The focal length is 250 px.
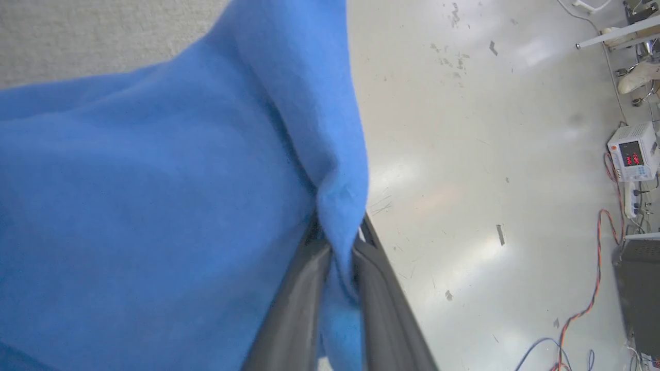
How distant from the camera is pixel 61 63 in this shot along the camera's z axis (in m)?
0.122

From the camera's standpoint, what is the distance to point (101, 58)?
132 mm

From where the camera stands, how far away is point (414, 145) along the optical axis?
1.758 ft

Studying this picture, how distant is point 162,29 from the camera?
0.487 feet

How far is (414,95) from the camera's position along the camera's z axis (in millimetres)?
532

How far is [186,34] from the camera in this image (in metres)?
0.155

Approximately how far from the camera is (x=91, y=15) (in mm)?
131
